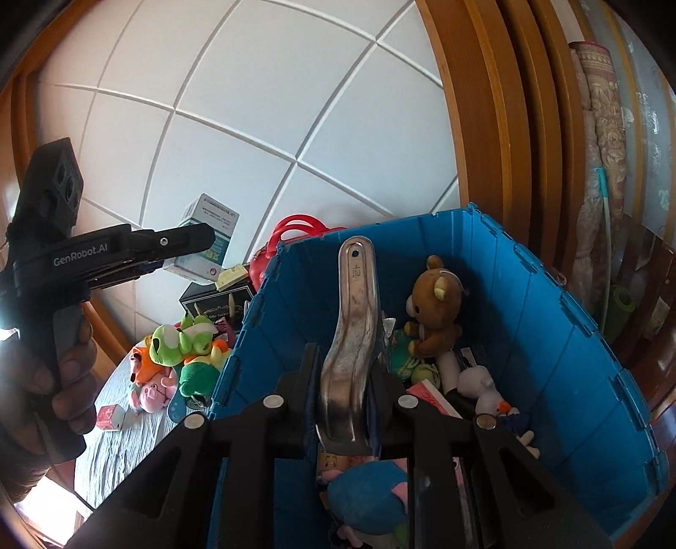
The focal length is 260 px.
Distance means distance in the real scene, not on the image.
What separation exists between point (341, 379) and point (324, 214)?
2.274ft

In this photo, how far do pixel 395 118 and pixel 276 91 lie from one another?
33.0 centimetres

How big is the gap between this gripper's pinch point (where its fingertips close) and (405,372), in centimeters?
41.3

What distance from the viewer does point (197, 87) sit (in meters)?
0.495

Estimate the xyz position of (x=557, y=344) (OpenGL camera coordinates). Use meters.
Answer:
(0.256, -0.068, -0.217)

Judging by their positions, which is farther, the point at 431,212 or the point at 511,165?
the point at 431,212

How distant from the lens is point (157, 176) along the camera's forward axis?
2.053 ft

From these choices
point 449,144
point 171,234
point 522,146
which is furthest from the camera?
point 449,144

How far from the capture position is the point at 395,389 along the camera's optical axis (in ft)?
0.287

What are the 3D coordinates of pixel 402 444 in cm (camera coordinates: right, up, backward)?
(1.9, -4.6, -6.5)

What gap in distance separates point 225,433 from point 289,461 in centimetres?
29.9

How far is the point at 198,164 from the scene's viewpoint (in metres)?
0.626

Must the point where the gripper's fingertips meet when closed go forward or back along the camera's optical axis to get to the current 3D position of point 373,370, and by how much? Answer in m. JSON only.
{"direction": "back", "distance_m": 0.028}

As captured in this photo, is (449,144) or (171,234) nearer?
(171,234)

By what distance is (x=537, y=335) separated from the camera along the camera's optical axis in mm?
261

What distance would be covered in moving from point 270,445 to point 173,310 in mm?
1069

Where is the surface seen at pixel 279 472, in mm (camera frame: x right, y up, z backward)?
(-72, -234, -260)

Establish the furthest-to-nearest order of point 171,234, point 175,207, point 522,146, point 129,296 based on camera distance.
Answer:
1. point 129,296
2. point 175,207
3. point 522,146
4. point 171,234

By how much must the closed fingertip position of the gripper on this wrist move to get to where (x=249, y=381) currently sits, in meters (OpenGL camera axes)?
(-0.103, -0.074, -0.147)

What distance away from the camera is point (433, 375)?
0.458 metres

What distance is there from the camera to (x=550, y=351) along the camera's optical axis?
230 mm

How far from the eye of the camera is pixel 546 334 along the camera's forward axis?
239 millimetres

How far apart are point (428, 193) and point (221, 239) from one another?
69.1 cm

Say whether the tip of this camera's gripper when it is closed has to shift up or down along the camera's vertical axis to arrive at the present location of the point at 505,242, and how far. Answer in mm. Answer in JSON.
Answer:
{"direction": "up", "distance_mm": 103}

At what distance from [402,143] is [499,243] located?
43.9 centimetres

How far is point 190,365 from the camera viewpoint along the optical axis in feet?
1.762

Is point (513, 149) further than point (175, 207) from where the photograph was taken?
No
